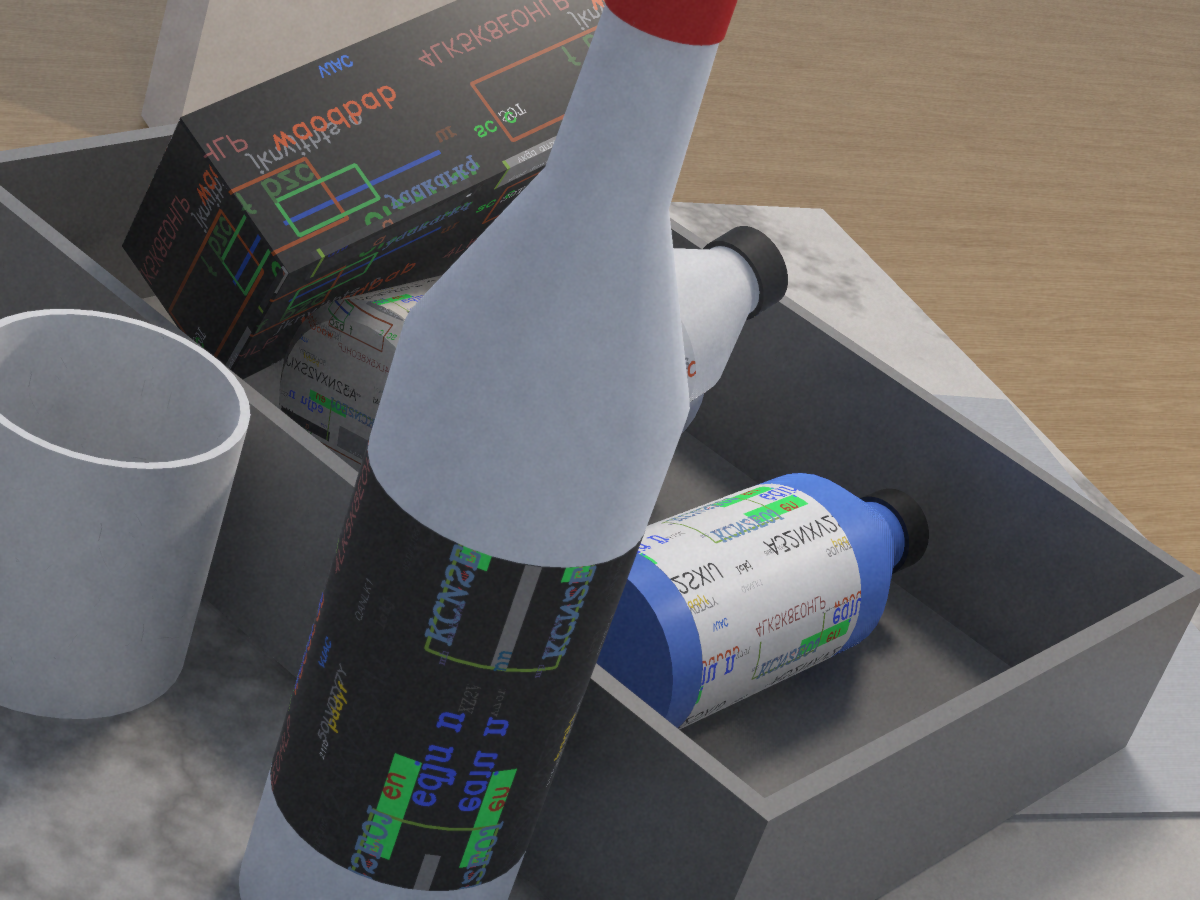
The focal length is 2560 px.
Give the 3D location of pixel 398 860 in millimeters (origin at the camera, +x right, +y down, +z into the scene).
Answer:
(-54, 110, 686)

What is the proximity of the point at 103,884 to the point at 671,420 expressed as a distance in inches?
8.55

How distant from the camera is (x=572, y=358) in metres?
0.616

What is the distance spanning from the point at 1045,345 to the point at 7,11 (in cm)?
128.3

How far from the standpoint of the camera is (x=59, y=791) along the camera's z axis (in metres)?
0.743

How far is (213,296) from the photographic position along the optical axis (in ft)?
2.835

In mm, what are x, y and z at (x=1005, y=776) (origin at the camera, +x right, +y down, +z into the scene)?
(133, 107, 840)

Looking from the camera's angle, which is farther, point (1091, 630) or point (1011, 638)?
point (1011, 638)

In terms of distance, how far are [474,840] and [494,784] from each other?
2.0cm

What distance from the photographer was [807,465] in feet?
3.238

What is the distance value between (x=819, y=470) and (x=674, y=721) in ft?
0.668

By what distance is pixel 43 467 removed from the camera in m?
0.724

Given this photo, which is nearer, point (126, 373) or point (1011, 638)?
point (126, 373)

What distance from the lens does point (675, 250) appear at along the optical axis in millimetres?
855

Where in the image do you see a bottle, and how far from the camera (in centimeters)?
(756,590), 82.6 centimeters

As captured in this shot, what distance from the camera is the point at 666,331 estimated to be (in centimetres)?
63.0

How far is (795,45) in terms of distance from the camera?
3666 mm

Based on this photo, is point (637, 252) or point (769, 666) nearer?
point (637, 252)
